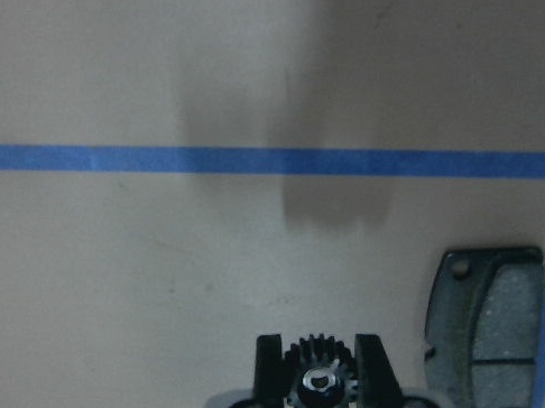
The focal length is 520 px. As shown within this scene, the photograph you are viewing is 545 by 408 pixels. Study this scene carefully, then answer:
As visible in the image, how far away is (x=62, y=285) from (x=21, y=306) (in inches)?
0.86

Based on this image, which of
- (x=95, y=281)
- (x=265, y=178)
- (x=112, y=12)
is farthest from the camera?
(x=95, y=281)

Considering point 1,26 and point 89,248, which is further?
point 89,248

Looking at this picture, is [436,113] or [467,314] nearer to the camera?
[436,113]

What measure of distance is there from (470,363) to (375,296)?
45 mm

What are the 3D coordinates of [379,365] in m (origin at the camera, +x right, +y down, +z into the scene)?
(0.028, 0.042, 0.136)

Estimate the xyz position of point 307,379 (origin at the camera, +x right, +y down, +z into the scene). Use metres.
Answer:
(0.009, 0.045, 0.135)

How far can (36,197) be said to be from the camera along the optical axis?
0.639 ft

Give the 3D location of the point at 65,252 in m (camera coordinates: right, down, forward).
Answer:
(-0.080, 0.019, 0.204)

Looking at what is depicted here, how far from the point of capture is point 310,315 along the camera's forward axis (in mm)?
209

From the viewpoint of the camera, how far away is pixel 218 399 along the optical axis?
230 mm

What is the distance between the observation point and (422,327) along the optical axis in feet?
0.68

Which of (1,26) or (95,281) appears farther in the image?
(95,281)

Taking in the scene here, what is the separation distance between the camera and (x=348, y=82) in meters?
0.17

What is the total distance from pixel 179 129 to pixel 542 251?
137 mm

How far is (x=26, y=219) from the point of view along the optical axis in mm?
199

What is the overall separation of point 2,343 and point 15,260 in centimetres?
4.4

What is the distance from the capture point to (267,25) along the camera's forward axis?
16.3 cm

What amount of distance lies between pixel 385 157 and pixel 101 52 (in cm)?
10.2

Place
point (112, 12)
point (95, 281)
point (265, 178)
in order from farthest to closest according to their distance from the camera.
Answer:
point (95, 281), point (265, 178), point (112, 12)

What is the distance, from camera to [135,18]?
16.5 cm

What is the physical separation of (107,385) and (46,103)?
0.412ft

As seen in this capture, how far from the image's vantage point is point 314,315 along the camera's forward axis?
20.9cm
